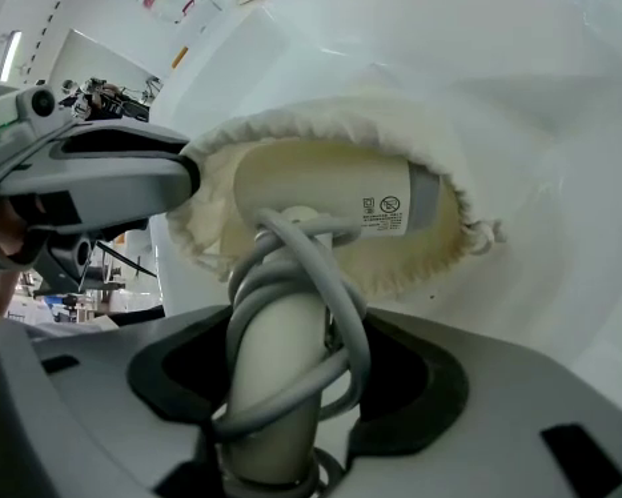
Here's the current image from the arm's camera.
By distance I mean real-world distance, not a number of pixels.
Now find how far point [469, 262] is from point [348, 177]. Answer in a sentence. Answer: Going straight from point [348, 177] to point [469, 262] covers 147 millimetres.
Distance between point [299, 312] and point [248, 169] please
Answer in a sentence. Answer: The vector from point [299, 312] to point [248, 169] has a length of 72 millimetres.
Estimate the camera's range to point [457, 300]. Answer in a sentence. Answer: The camera is separated from point [457, 300] by 161 millimetres.
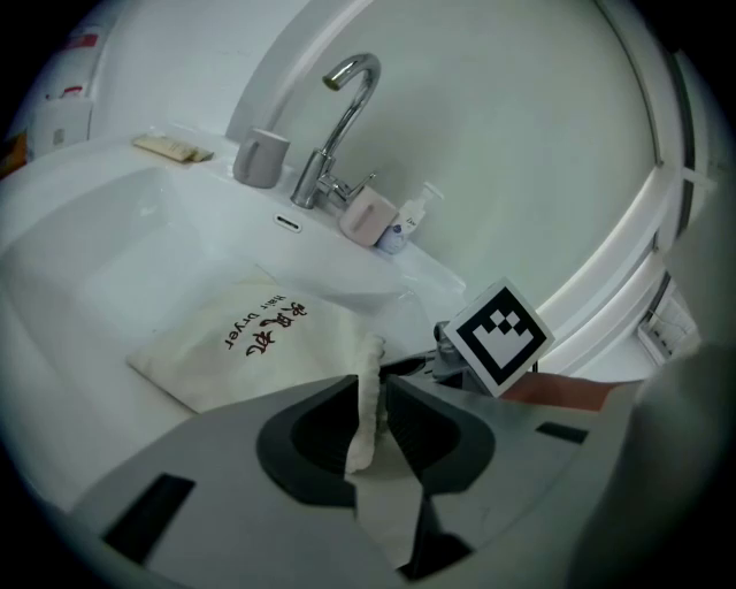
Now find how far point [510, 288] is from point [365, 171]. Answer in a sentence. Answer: Going straight from point [365, 171] to point [510, 288] covers 482 millimetres.
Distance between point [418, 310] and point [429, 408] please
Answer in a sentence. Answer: The vector from point [418, 310] to point [429, 408] has a length of 306 millimetres.
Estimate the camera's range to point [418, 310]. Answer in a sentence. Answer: The camera is separated from point [418, 310] by 358 millimetres.
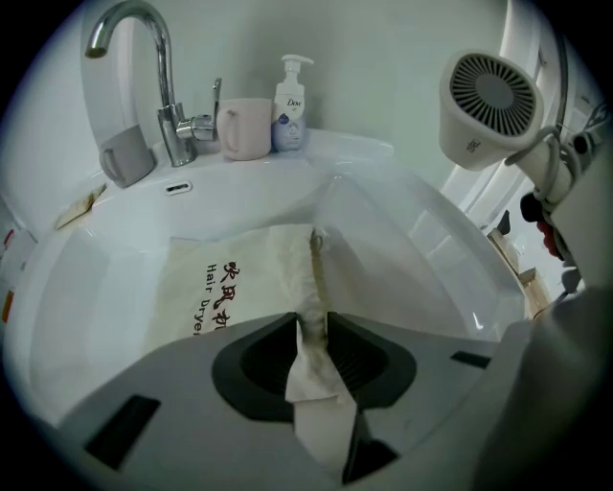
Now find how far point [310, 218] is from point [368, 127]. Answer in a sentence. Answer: Going straight from point [368, 127] to point [310, 218] covers 412 millimetres.
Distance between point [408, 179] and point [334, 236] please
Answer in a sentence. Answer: The vector from point [408, 179] to point [334, 236] has a length of 238 millimetres.
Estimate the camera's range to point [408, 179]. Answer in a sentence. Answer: The camera is separated from point [408, 179] by 290 millimetres.
